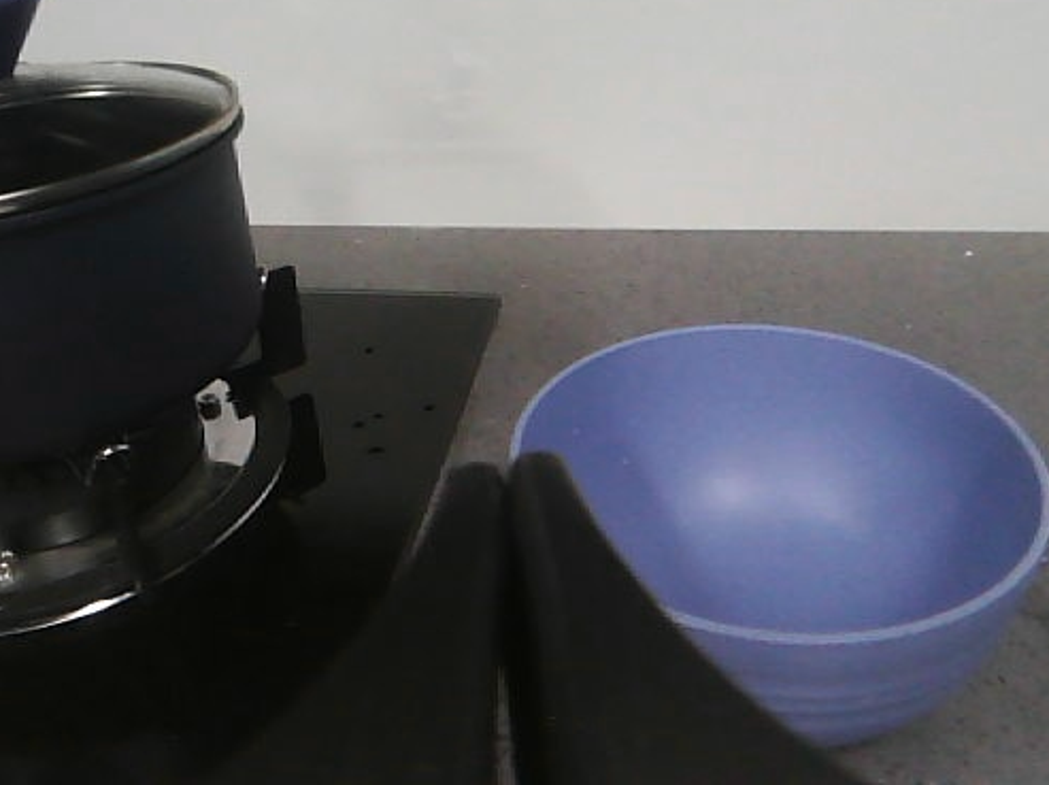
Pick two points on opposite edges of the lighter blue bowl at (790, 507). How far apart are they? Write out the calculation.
Actual size: about 14.6 cm
Opposite edges: (653, 335), (985, 661)
Size in the image = sqrt((985 - 653)^2 + (661 - 335)^2) = 465 px
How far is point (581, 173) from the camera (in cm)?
63.7
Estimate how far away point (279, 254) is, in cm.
63.0
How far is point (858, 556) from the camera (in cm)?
34.2
